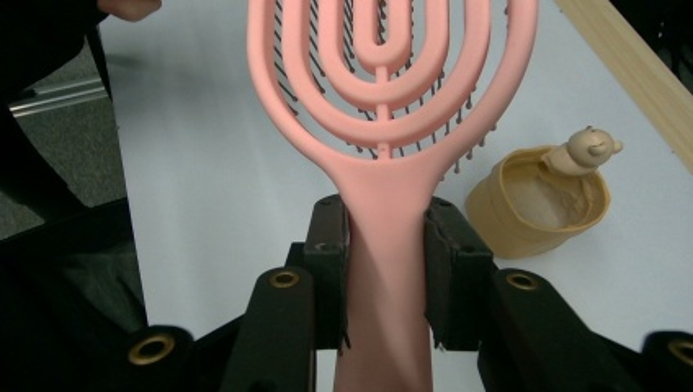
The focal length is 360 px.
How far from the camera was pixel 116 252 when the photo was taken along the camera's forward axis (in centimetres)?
42.6

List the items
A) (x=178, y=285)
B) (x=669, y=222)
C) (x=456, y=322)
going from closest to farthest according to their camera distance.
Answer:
(x=456, y=322)
(x=178, y=285)
(x=669, y=222)

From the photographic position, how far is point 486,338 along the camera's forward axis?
7.0 cm

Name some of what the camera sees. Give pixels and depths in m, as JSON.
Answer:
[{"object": "small tan cup", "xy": [540, 200], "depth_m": 0.300}, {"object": "pink vented hairbrush", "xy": [384, 98], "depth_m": 0.092}]

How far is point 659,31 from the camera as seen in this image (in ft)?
3.977

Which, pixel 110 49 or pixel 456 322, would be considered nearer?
pixel 456 322

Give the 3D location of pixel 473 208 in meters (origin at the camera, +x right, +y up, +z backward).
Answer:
(0.105, -0.010, -0.293)

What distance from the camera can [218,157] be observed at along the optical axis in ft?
1.076

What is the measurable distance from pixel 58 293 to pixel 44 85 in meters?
1.088

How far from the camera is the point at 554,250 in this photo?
1.001 ft

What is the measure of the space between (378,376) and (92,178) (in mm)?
1176

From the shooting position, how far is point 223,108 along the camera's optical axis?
34.8 cm

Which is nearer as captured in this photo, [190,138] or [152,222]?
[152,222]

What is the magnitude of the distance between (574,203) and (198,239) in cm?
30.3

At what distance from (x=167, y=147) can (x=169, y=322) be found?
0.514ft

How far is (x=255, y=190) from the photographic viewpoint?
31.7cm

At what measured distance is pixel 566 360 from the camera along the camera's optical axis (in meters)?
0.049

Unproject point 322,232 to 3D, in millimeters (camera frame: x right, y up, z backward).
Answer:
(-5, -8, -80)
